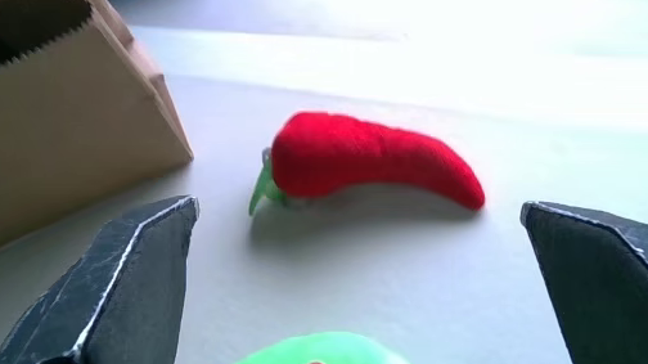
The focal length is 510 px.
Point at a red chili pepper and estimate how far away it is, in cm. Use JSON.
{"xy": [323, 153], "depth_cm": 20.0}
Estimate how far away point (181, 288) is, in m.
0.09
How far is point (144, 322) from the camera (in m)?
0.07
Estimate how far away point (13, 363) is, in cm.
5.6
